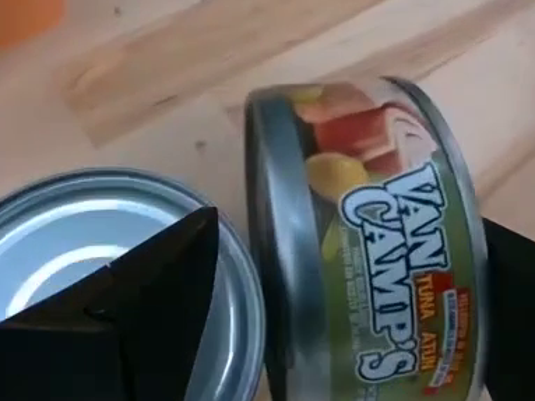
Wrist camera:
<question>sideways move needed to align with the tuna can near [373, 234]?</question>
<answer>3 mm to the right</answer>
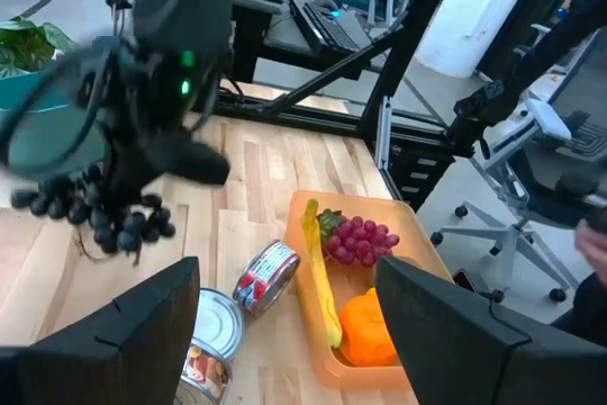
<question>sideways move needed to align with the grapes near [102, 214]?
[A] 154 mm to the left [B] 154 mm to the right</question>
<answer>[A]</answer>
